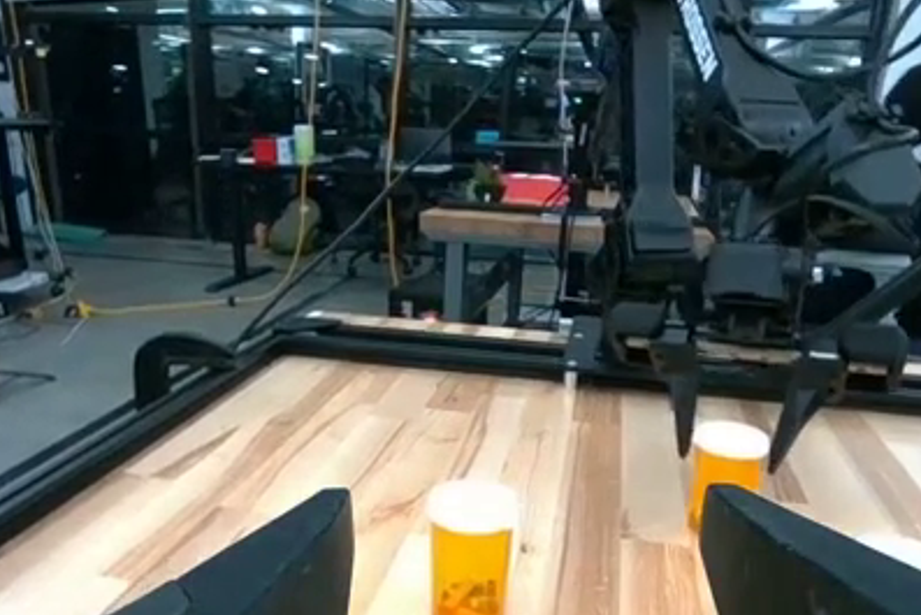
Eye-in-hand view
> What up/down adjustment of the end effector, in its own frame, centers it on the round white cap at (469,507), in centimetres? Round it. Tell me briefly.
It's 13 cm down.
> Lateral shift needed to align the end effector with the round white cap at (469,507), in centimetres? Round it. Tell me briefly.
About 1 cm left.
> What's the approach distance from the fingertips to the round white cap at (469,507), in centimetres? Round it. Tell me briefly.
24 cm.
